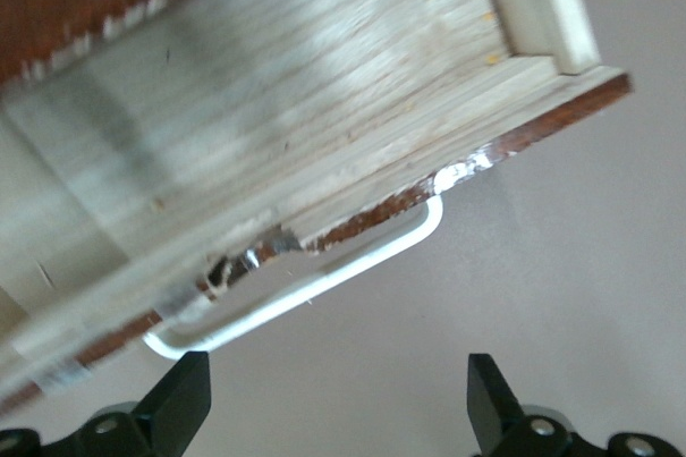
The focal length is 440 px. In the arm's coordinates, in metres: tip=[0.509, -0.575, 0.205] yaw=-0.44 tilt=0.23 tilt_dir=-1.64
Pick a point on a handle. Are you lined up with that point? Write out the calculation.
Handle: pixel (305, 279)
Spot straight below the gripper: (334, 261)
Gap right in the picture ≈ -0.015 m
Gap up in the picture ≈ 0.008 m, after correcting for the viewing angle (in raw pixels, the point is below the landing spot)
Picture right, in the arm's axes = (cos(yaw), sin(yaw)) = (cos(-0.44), sin(-0.44)) = (0.905, -0.426)
Picture up, in the arm's axes = (-sin(yaw), cos(yaw)) = (0.426, 0.905)
Move = gap right × picture right + gap up × picture up = -0.015 × (0.905, -0.426) + 0.008 × (0.426, 0.905) = (-0.010, 0.014) m
Goal = tip + move = (0.509, -0.575) + (-0.010, 0.014) = (0.499, -0.561) m
Distance to move = √((-0.010)² + 0.014²) = 0.017 m
Lined up (within 0.02 m)? 0.017 < 0.02, so yes
